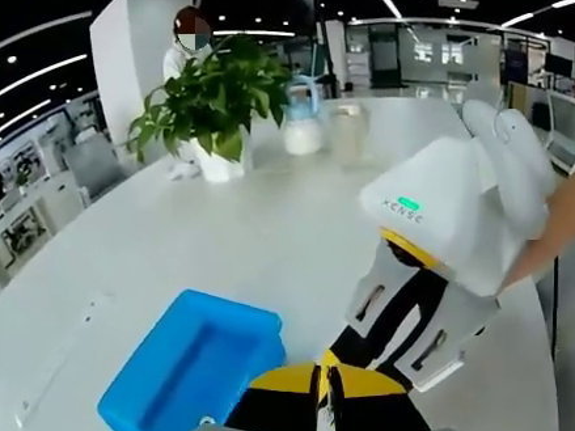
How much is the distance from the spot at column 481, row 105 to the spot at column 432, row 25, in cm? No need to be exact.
About 622 cm.
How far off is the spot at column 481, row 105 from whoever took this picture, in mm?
That's 82 mm.
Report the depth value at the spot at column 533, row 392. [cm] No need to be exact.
The depth is 13 cm.
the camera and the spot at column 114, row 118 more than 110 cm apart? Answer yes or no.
Yes.
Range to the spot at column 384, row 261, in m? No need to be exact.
Roughly 0.17 m.
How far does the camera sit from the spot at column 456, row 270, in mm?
The camera is 86 mm from the spot at column 456, row 270.
